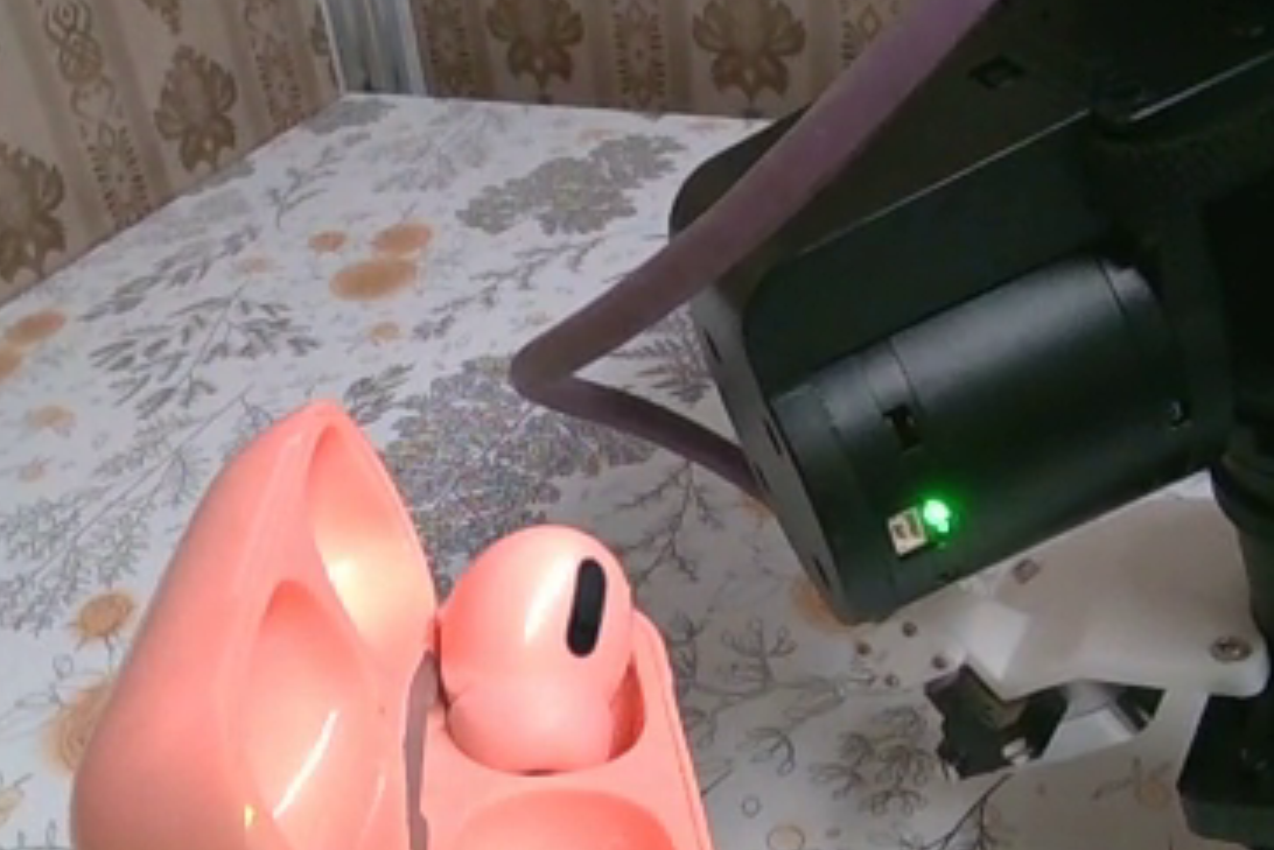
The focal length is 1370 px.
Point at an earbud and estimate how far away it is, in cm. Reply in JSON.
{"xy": [537, 627], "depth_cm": 10.1}
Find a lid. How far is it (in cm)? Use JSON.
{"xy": [239, 785], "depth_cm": 6.6}
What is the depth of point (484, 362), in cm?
54.9
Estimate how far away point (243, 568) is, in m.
0.081
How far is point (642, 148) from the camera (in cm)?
70.9
